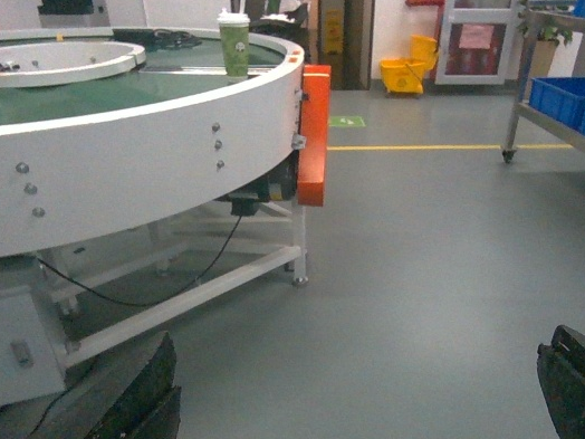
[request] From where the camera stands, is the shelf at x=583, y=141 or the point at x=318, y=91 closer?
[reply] point at x=318, y=91
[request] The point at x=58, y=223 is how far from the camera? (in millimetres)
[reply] 909
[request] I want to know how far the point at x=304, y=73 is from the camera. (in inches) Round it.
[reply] 56
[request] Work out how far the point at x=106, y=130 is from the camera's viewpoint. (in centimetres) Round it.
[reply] 89
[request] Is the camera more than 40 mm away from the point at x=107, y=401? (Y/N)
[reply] Y.
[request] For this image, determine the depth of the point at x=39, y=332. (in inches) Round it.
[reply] 42
